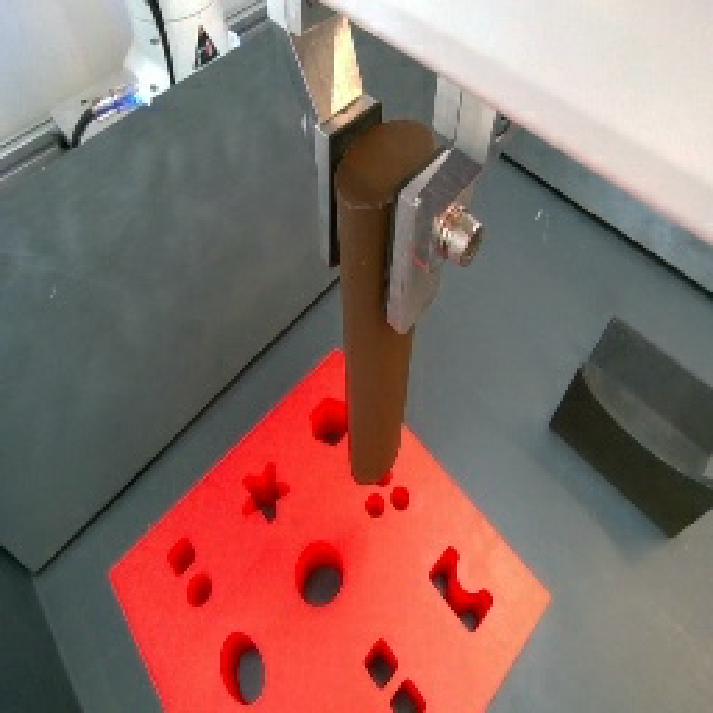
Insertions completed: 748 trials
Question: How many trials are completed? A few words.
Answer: 748 trials completed

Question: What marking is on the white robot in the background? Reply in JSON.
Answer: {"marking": "dark triangle"}

Question: the point at <433, 636> further from lens than the point at <530, 494>
Answer: Nope.

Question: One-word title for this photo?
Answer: Insertion

Question: Who's farther from the camera here, the point at <213, 129> or the point at <335, 452>? Answer in a sentence.
Answer: Between the point at <213, 129> and the point at <335, 452>, the one lying at greater depth is the point at <213, 129>.

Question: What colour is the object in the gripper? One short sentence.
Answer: The object in the gripper is brown.

